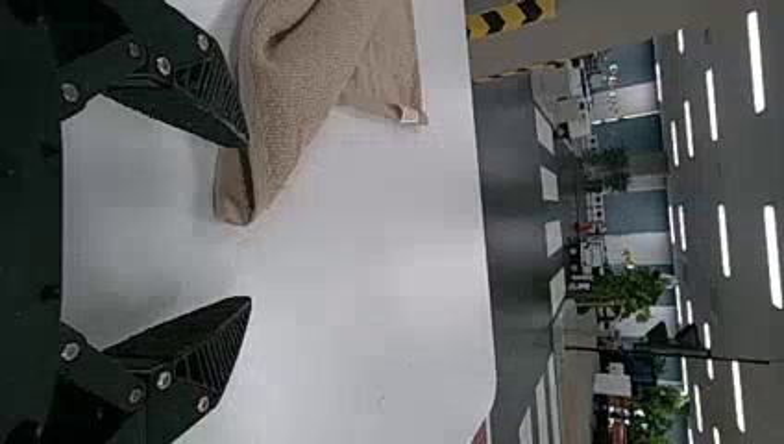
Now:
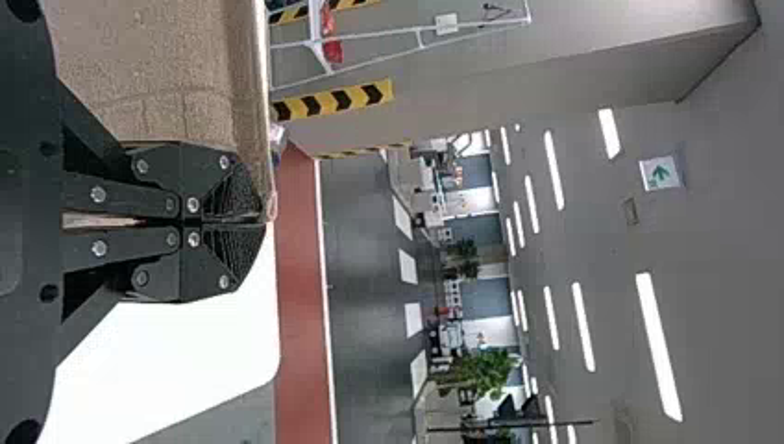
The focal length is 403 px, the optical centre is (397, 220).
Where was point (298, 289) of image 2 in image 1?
hidden
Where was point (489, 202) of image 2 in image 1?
[648, 102]
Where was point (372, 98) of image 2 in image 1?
[529, 17]
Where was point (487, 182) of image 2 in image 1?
[648, 77]
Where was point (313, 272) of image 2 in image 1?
hidden
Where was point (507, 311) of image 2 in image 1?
[661, 227]
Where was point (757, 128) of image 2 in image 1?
out of view
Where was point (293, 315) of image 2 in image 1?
hidden
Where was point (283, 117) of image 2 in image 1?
hidden
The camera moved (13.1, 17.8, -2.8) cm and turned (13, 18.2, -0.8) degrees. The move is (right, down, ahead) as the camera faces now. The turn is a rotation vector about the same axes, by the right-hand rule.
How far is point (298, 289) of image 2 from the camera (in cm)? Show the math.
In image 1: hidden, so can't triangulate
Estimated depth ≈ 266.4 cm
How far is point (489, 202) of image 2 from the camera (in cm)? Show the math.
In image 1: (648, 102)
Lens distortion: small
Corrected for the turn = (648, 102) rotated by (-13, -18.2, 0.8) degrees = (490, 208)
Disparity in y = 208 - 202 = 6 px, too small to triangulate
Estimated depth ≈ 1306.9 cm
